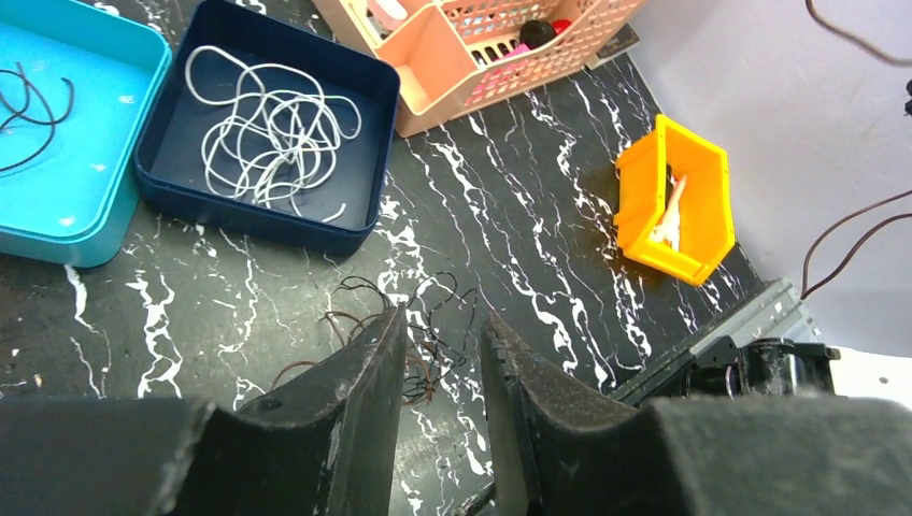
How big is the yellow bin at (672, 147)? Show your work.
Physical size ≈ 15.7 cm
Edges: (620, 171), (733, 237)
Size in pixels = √((733 - 620)² + (237 - 171)²) = 131 px
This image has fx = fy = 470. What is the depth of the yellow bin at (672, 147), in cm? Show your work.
Distance from the camera = focal length × physical size / size in pixels = 470 × 15.7 / 131 = 56.3 cm
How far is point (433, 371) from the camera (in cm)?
42.9
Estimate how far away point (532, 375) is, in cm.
9.1
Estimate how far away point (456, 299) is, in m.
0.463
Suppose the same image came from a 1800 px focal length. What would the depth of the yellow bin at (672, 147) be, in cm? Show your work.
Distance from the camera = focal length × physical size / size in pixels = 1800 × 15.7 / 131 = 215.7 cm
